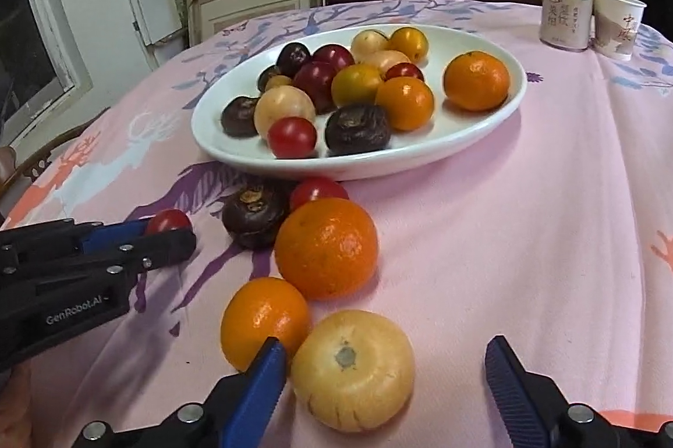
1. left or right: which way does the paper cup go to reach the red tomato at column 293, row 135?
left
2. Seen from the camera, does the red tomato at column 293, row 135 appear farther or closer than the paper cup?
closer
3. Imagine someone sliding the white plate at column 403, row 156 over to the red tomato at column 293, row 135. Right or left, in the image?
left
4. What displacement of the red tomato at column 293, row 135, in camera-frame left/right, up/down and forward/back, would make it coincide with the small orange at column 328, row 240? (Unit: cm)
3.3 centimeters right, then 6.3 centimeters down, then 6.0 centimeters back
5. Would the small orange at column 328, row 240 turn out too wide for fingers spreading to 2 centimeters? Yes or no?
yes
